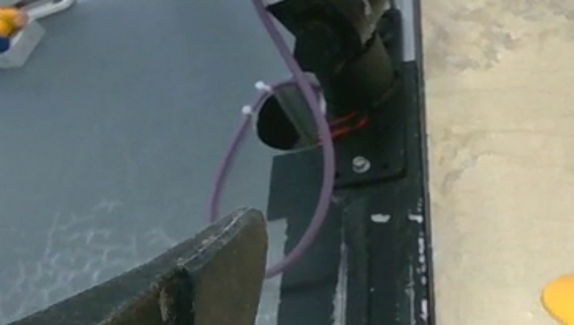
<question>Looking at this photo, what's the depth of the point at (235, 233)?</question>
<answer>Roughly 133 mm from the viewpoint.</answer>
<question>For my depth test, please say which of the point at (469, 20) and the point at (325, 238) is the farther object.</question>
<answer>The point at (469, 20) is the farther one.</answer>
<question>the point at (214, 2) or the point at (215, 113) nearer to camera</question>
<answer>The point at (215, 113), by the look of it.</answer>
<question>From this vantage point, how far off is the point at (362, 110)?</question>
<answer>Depth: 592 mm.</answer>
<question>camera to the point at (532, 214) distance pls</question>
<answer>The depth is 484 mm.</answer>
